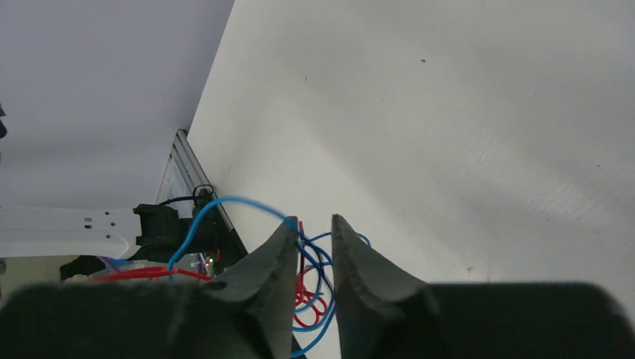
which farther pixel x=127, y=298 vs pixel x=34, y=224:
Pixel x=34, y=224.
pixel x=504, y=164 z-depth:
0.26 meters.
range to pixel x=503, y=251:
0.25 meters.
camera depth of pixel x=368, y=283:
0.07 meters.
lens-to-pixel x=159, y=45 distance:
0.62 meters.
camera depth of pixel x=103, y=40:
0.57 meters.
